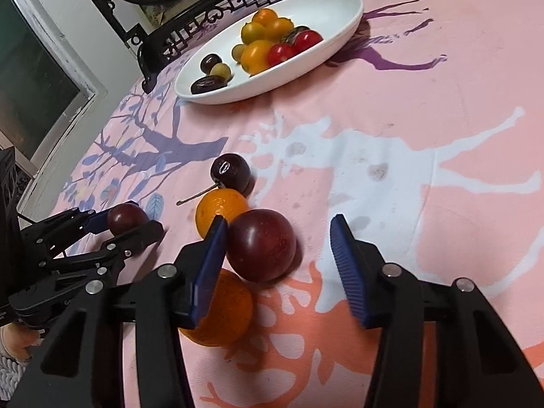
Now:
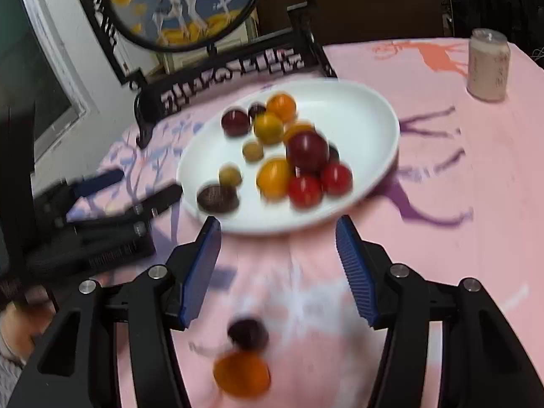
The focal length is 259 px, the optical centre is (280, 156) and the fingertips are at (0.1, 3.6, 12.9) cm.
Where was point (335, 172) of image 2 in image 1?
[305, 35]
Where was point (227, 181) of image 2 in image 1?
[218, 74]
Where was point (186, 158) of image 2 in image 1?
[183, 71]
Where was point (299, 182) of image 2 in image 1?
[276, 49]
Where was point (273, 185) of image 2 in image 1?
[254, 60]
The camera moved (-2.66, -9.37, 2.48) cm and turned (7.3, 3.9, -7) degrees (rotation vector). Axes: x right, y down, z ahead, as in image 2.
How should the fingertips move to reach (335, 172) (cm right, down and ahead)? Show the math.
In image 1: (305, 35)
Lens distortion: too large to triangulate
Estimated depth ≈ 21.4 cm
Right of the camera = (x - centre x) · depth / focal length = (335 - 280) · 21.4 / 259 = 4.5 cm
Down from the camera = (y - centre y) · depth / focal length = (172 - 156) · 21.4 / 259 = 1.3 cm
From the fingertips = (right, down, depth) - fingertips = (4.5, 1.3, 21.4) - (0.1, 3.6, 12.9) = (4.4, -2.3, 8.5) cm
Between the fingers? no
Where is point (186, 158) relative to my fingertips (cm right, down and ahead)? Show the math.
In image 1: (183, 71)
Lens distortion: too large to triangulate
Estimated depth ≈ 31.1 cm
Right of the camera ≈ -11.8 cm
Down from the camera ≈ 0.3 cm
From the fingertips = (right, down, depth) - fingertips = (-11.8, 0.3, 31.1) - (0.1, 3.6, 12.9) = (-11.9, -3.3, 18.2) cm
Between the fingers? no
